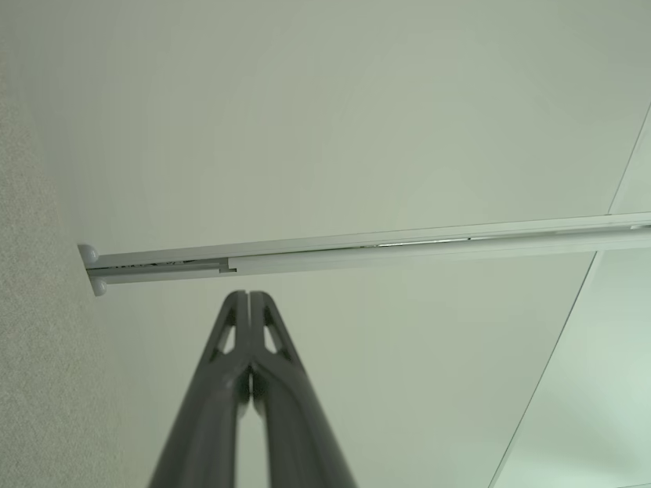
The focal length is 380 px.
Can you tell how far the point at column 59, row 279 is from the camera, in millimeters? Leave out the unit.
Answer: 291
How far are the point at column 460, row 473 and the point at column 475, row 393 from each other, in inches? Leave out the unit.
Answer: 14.9
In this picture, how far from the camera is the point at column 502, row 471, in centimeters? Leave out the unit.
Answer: 126.6
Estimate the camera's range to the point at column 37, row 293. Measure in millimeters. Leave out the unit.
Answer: 253
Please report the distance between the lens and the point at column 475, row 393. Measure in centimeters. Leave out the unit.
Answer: 107.3
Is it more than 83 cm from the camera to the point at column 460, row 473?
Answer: Yes.
